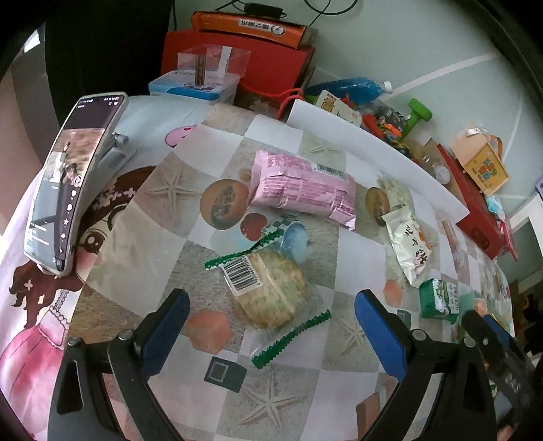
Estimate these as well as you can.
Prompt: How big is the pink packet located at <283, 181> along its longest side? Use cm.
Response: About 9.4 centimetres

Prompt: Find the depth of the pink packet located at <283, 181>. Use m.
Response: About 0.162 metres

